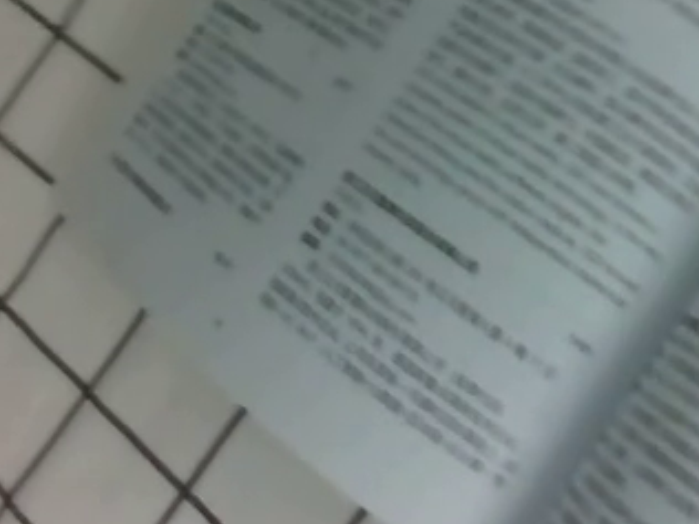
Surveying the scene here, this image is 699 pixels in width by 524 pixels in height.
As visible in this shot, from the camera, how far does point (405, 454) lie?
1.165 feet

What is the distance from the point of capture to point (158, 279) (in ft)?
1.347

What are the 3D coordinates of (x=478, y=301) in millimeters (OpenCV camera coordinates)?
(35, 11, 358)

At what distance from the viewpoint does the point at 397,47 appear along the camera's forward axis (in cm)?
39.6

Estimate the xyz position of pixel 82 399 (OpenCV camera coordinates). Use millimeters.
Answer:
(-79, 41, 411)

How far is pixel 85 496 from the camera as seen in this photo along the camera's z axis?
1.315 ft

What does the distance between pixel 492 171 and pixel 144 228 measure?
11.5cm

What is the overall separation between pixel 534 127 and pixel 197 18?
12.8 centimetres

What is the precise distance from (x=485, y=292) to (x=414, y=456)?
0.155 ft

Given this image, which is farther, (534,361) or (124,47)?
(124,47)

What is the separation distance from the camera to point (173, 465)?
0.390m

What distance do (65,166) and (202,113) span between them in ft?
0.167

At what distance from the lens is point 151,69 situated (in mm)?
439

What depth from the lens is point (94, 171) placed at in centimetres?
43.5

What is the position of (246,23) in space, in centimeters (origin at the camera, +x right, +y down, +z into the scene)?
(-3.2, -7.5, 42.6)

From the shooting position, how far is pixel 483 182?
368mm

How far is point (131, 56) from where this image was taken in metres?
0.444

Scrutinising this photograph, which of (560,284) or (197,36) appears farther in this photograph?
(197,36)

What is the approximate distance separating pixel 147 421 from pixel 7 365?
58mm

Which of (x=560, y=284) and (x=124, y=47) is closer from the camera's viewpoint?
(x=560, y=284)

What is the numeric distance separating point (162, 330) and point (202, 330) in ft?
0.047
